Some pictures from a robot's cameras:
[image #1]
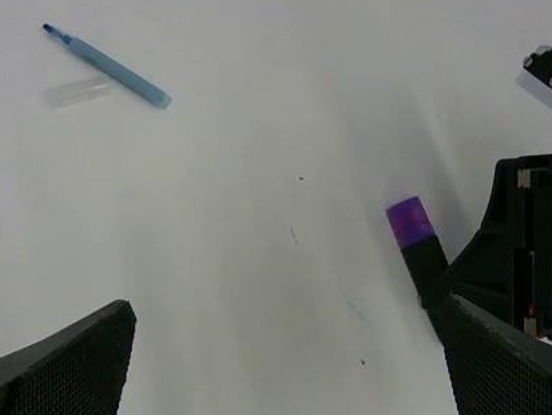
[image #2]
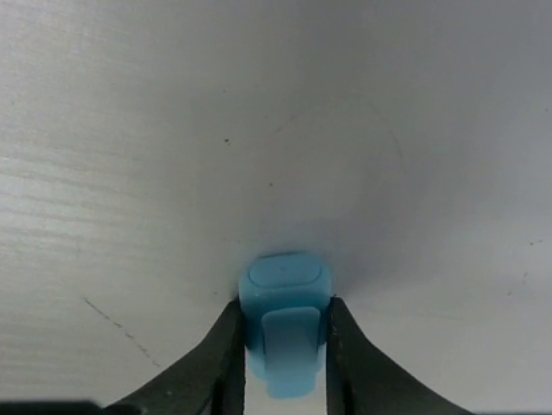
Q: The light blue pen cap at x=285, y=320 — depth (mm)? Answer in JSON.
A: {"result_mm": 131}
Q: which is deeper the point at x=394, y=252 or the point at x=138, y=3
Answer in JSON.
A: {"result": "point at x=394, y=252"}
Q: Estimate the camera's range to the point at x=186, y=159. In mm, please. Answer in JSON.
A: {"result_mm": 115}
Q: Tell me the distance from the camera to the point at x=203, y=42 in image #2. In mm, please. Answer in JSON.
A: {"result_mm": 99}
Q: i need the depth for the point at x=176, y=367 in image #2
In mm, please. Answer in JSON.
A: {"result_mm": 95}
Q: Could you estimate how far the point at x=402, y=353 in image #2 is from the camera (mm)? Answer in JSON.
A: {"result_mm": 179}
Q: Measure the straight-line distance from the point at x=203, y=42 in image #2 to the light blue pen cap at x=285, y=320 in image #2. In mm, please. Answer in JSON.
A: {"result_mm": 69}
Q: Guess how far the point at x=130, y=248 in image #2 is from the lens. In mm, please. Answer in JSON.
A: {"result_mm": 128}
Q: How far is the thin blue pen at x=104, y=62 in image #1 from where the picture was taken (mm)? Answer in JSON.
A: {"result_mm": 384}
